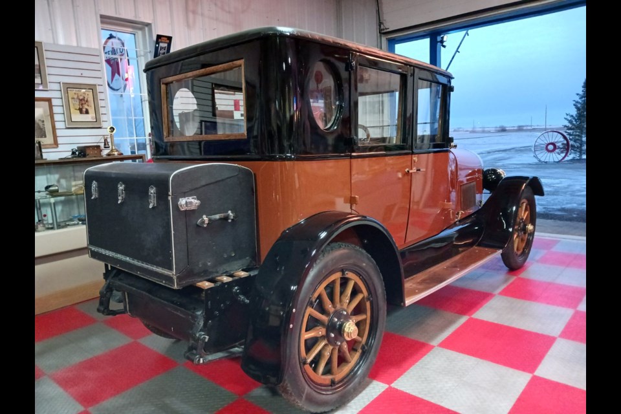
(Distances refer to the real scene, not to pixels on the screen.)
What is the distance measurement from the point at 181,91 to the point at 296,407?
6.00ft

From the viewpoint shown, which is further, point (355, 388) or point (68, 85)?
point (68, 85)

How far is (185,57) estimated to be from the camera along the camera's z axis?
228cm

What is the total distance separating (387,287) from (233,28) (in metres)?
4.50

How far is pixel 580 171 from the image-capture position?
273 inches

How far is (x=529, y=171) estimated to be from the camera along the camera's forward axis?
22.9 ft

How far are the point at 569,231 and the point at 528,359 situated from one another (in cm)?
393

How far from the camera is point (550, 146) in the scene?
6352 mm

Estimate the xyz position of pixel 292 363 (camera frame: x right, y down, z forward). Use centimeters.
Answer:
(-7, 66, 175)

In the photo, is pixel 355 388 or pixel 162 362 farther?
pixel 162 362

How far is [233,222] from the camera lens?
1917 millimetres

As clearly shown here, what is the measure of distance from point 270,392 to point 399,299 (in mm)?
852

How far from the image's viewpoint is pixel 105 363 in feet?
8.16

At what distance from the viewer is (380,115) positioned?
2.55m

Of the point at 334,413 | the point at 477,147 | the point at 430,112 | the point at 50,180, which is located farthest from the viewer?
the point at 477,147

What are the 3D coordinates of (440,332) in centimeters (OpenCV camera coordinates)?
(85, 82, 272)

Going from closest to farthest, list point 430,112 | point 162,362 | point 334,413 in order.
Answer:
1. point 334,413
2. point 162,362
3. point 430,112

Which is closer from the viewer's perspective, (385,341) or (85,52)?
(385,341)

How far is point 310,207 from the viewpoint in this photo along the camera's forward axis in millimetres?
2037

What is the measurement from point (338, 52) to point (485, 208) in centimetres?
225

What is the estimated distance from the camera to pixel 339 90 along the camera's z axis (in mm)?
2164

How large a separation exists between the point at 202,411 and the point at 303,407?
51 cm

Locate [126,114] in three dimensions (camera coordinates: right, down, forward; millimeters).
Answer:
(-2088, -1053, 4707)
